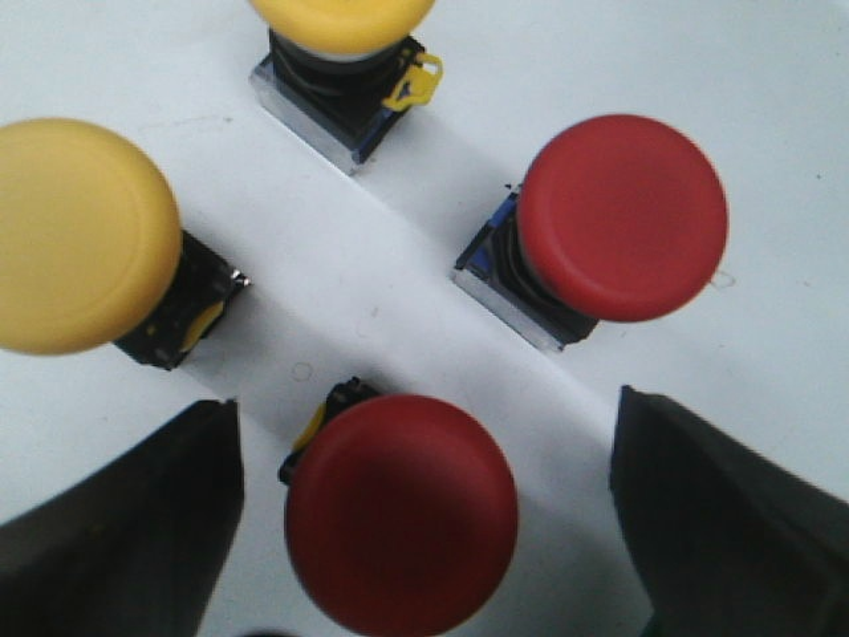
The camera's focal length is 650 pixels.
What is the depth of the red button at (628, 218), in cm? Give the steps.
Actual size ≈ 3.8 cm
Endpoints: (519, 218), (726, 218)
Size in pixels = 726 - 519 = 207 px
Distance = focal length × actual size / size in pixels = 650 × 3.8 / 207 = 11.9 cm
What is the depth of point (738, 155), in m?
0.21
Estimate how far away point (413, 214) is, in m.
0.19
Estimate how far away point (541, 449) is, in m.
0.19
